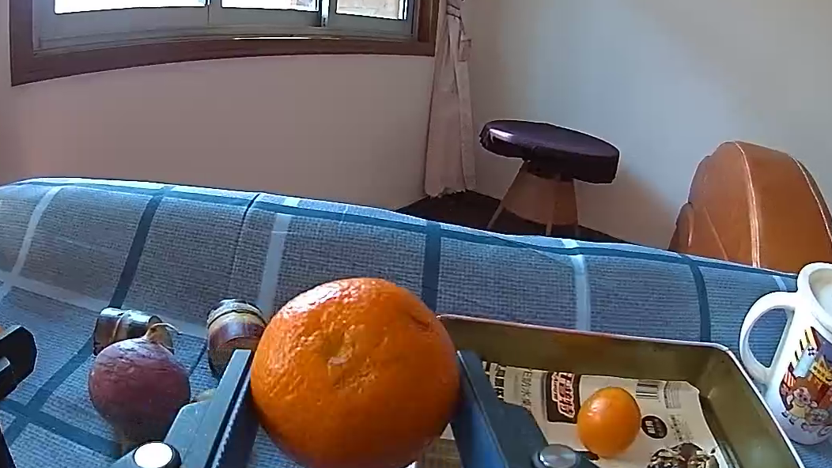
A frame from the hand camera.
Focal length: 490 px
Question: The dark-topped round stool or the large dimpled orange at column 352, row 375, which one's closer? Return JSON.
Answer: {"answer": "large dimpled orange"}

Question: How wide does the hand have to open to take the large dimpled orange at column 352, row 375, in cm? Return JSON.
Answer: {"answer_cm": 4.4}

